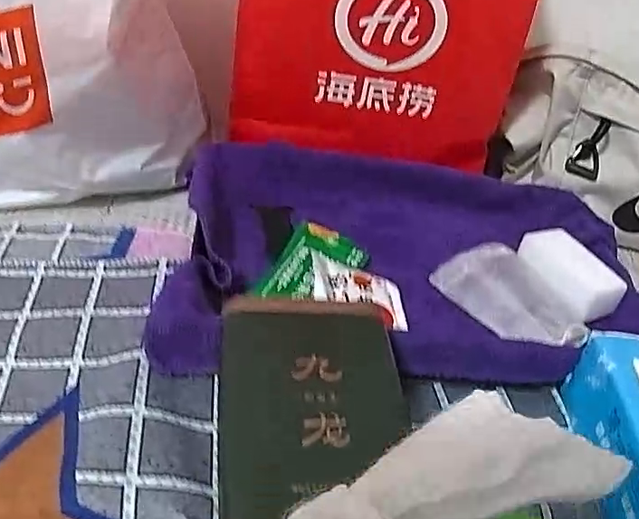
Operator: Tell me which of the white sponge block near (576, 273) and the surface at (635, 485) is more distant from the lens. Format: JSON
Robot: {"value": "white sponge block near (576, 273)"}
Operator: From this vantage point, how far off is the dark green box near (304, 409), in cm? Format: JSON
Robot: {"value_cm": 21.2}
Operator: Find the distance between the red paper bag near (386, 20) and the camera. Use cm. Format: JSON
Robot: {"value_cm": 40.2}
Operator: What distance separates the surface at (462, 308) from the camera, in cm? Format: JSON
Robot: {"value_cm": 37.1}
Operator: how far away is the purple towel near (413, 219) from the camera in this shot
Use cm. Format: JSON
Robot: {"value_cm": 45.7}
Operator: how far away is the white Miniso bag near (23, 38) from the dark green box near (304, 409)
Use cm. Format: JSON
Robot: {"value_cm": 28.2}
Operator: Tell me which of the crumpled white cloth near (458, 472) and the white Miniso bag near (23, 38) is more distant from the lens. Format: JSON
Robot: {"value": "white Miniso bag"}
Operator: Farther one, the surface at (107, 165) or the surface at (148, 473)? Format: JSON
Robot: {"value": "surface at (107, 165)"}
